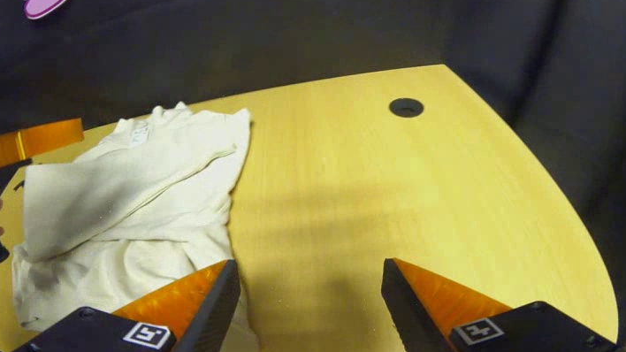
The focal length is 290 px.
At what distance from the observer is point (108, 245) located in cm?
27.6

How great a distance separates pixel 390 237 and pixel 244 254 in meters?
0.150

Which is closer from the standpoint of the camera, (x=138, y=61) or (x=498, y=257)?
(x=498, y=257)

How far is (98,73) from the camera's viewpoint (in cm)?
38.6

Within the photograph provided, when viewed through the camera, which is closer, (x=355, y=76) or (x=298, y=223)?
(x=298, y=223)

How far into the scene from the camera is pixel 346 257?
0.867ft

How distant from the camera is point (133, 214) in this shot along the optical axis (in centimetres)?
31.3

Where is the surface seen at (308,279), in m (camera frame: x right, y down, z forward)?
(-0.004, 0.112, 0.255)

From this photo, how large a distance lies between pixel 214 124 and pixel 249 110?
0.075 meters

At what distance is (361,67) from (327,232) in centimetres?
36.2

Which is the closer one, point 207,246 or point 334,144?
point 207,246

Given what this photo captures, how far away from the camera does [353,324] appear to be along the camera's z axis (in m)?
0.216

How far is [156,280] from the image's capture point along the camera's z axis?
0.245 meters

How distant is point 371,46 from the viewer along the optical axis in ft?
1.463

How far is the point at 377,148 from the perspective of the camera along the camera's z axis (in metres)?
0.362

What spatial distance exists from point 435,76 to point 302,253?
422 mm

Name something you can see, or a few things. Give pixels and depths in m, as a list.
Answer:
- worktop [350, 172]: 0.341 m

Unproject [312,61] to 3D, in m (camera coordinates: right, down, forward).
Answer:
(0.001, -0.229, 0.464)
